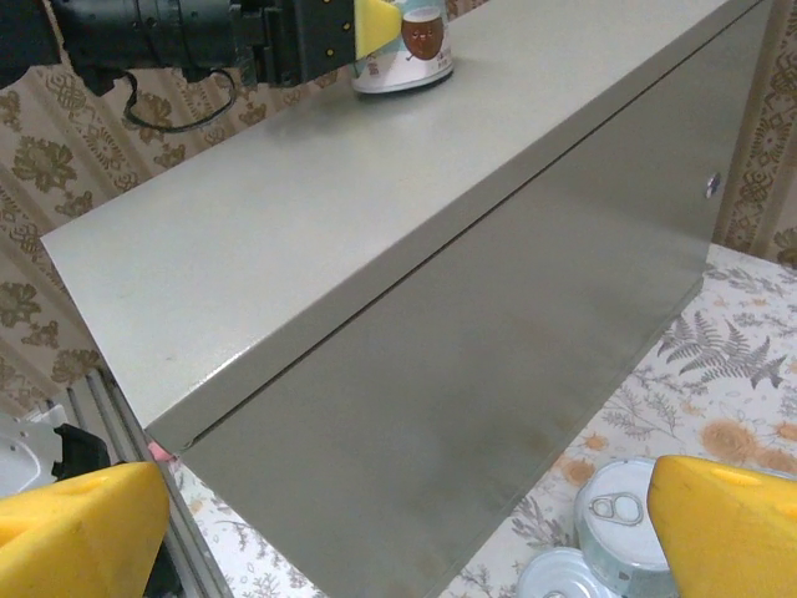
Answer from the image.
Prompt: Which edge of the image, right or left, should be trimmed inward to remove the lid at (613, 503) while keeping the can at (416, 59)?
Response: right

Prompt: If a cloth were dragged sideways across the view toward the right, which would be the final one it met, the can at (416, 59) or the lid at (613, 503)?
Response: the lid

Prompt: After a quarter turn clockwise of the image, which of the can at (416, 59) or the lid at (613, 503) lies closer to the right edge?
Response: the can

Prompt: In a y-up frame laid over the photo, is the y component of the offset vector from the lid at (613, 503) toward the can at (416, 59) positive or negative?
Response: positive

